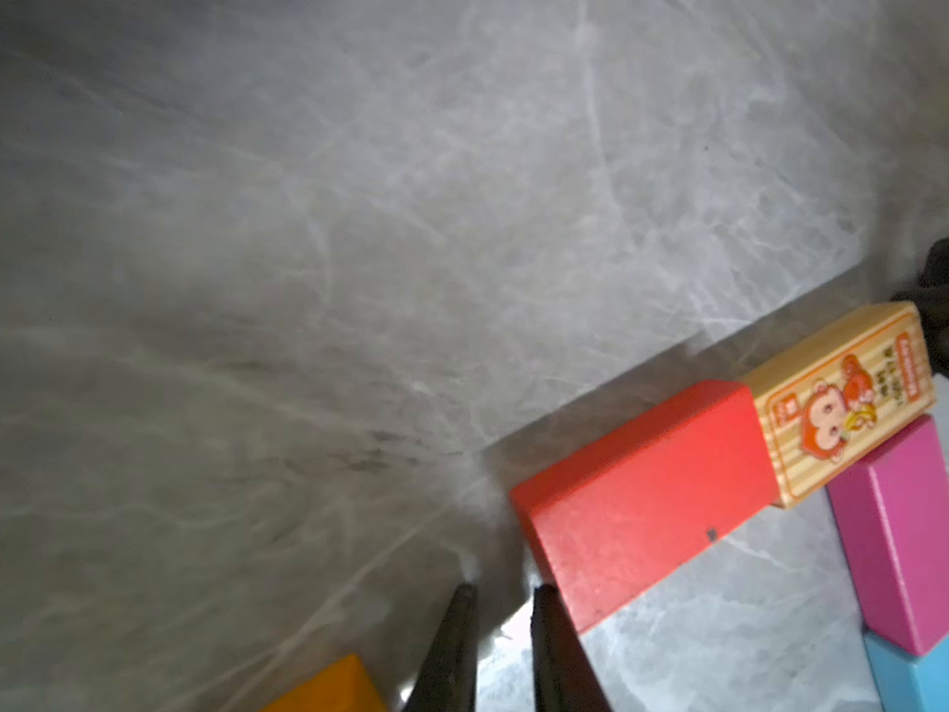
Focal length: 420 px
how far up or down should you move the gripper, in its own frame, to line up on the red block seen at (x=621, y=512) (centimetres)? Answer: Up: 2.1cm.
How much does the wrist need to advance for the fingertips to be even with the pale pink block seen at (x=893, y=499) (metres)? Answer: 0.026m.
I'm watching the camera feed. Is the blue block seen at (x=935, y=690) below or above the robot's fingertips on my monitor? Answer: Below.
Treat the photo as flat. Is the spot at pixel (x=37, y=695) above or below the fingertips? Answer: Below.
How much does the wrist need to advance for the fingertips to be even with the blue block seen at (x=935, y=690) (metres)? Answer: 0.010m.
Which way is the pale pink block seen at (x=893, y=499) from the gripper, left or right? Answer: Right.
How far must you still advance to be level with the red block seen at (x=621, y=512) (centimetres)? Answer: 0.7cm.
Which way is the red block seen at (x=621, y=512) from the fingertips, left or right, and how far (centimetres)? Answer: Right: 2.6cm.
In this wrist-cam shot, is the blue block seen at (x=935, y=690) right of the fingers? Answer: Yes.
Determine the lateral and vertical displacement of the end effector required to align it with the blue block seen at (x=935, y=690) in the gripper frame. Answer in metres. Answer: Right: 0.129m; down: 0.048m.
